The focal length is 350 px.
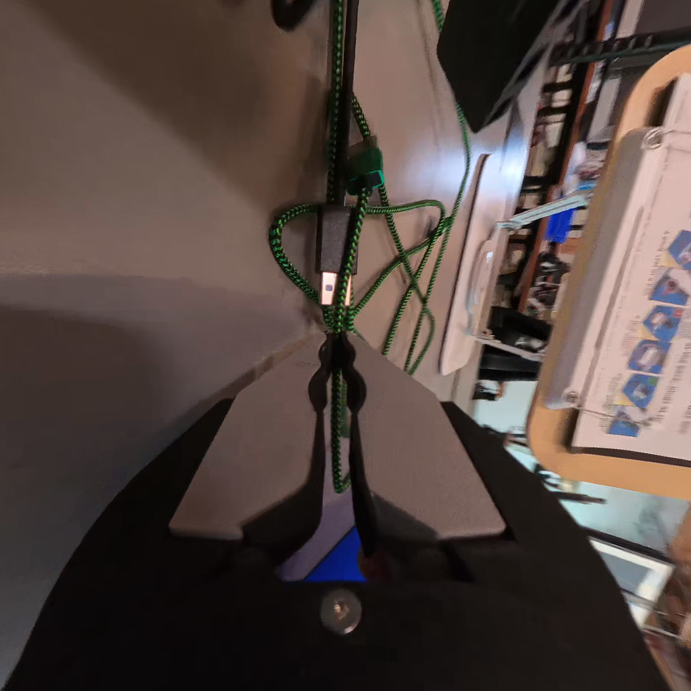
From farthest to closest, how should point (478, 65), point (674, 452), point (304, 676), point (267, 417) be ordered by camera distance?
point (674, 452) > point (478, 65) > point (267, 417) > point (304, 676)

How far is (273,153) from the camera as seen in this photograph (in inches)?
4.75

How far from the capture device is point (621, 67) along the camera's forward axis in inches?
24.55

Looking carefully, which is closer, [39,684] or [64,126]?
[39,684]

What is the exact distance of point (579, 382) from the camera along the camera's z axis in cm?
28.4

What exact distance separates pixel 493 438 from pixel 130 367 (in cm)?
9.4

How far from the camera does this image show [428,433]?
0.277 ft

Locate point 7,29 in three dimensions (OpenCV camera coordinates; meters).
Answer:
(-0.058, -0.054, 0.063)

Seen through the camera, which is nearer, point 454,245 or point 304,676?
point 304,676

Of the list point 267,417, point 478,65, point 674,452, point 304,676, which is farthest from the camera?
point 674,452

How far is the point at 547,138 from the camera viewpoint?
137.89 inches

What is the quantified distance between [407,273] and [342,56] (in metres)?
0.121

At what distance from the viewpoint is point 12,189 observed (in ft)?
0.218

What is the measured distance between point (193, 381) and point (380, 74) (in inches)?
6.20

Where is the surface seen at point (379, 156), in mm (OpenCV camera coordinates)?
(12, -70, 138)

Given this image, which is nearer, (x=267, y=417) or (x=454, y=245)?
(x=267, y=417)

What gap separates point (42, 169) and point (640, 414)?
39.8cm

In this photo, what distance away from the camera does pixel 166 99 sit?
0.088 metres

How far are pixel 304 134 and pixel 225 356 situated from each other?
8.4cm

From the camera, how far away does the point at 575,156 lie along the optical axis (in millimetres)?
1982

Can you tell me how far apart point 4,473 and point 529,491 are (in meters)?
0.110

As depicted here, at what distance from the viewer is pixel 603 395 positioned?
0.974 ft

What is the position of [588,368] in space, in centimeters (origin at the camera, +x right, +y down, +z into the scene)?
(19.4, 2.0, 28.5)
